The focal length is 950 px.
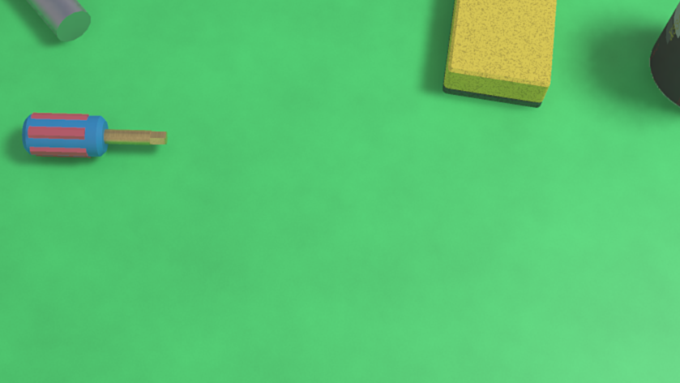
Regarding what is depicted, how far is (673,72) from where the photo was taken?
62.9cm

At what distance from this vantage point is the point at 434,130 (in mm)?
636

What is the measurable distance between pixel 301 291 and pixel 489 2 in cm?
23.7

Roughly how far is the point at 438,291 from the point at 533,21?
19.8cm

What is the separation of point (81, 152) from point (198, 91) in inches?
3.60

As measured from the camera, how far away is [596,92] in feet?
2.144

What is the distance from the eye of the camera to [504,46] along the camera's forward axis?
2.072 ft

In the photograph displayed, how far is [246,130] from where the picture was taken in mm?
630

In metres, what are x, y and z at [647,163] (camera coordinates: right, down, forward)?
(0.205, -0.019, 0.631)

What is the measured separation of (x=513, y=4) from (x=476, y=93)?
0.066 m

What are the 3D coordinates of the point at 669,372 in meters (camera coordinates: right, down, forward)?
(0.198, 0.108, 0.569)

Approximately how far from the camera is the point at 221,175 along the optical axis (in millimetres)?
615

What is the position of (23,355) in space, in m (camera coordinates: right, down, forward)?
(-0.187, 0.096, 0.559)

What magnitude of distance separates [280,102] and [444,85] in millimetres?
111

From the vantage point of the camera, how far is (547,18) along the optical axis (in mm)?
643

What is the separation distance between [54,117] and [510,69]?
29.5cm

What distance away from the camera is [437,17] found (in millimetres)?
676

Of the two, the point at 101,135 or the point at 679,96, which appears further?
the point at 679,96

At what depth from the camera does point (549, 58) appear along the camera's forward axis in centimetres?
62.9
